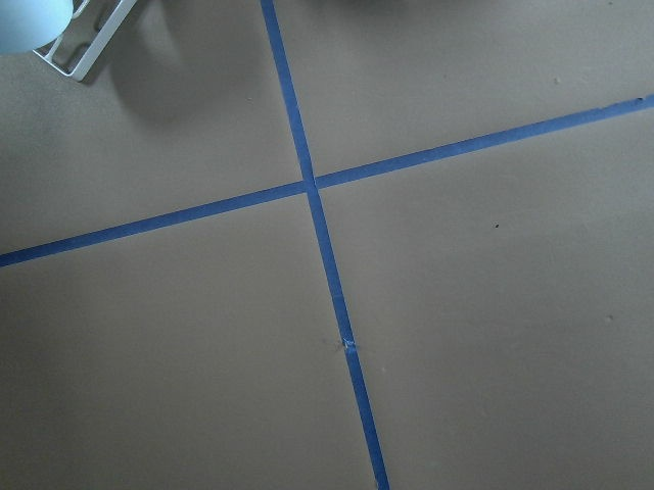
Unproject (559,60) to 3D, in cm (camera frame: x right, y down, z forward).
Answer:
(18.0, -14.5, 36.7)

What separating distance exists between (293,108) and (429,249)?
0.513 ft

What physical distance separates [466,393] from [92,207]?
341mm

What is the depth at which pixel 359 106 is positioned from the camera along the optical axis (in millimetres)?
377

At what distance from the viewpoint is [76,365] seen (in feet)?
1.306

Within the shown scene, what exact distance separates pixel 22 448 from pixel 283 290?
0.264 metres

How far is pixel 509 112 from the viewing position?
14.61 inches

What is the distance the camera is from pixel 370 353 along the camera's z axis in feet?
1.264

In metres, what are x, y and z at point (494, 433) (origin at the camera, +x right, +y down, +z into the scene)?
(0.134, 0.150, 0.383)

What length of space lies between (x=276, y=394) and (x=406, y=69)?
0.281 m

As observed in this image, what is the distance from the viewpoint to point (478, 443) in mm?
384

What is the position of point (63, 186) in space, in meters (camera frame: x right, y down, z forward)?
(-0.218, -0.051, 0.392)

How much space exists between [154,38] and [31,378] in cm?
30.2

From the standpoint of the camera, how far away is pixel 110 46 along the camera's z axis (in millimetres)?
385

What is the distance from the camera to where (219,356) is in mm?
391

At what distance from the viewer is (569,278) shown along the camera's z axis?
37.4 centimetres

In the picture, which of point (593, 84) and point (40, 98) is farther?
point (40, 98)

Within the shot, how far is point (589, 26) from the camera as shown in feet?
1.198

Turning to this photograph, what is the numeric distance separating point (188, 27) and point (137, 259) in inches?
7.60
